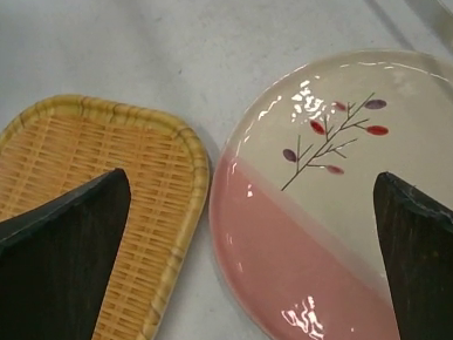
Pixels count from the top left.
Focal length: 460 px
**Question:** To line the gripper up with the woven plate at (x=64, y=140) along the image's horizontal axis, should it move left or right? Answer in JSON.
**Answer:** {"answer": "left"}

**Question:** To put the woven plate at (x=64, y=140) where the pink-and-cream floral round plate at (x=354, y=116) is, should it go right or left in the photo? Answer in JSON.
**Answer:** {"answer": "right"}

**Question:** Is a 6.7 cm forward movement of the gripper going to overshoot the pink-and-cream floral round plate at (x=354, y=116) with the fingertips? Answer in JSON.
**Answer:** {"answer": false}

